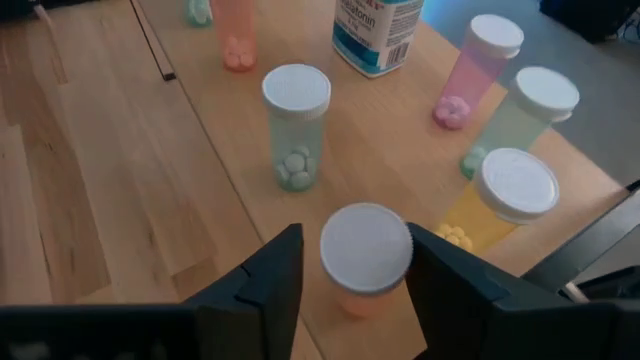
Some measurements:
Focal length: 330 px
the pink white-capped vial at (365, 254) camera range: 89 mm
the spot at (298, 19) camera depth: 254 mm
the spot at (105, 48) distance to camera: 434 mm
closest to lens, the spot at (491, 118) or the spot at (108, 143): The spot at (491, 118)
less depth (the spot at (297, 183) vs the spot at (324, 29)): The spot at (297, 183)
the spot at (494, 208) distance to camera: 110 mm
